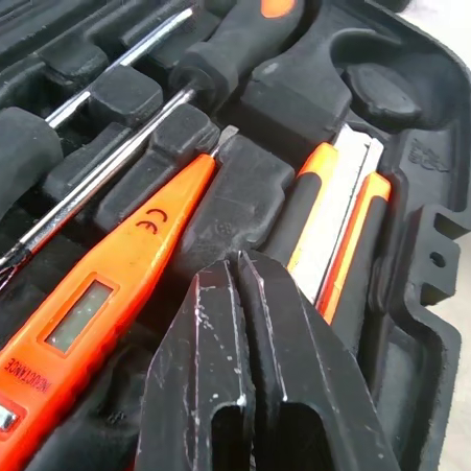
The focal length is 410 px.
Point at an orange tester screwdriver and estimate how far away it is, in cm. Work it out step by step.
Position in the image: (72, 335)
Edges: (35, 312), (99, 367)
Size in the image = sqrt((99 - 35)^2 + (367 - 312)^2) = 84 px
Real size: about 1.7 cm
Distance from the camera = focal length * real size / size in the image = 410 * 1.7 / 84 = 8.3 cm
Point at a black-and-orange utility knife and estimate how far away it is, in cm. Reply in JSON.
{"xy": [339, 226], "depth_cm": 12.0}
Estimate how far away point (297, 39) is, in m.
0.163
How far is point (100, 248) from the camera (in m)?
0.094
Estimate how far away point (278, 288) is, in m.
0.077
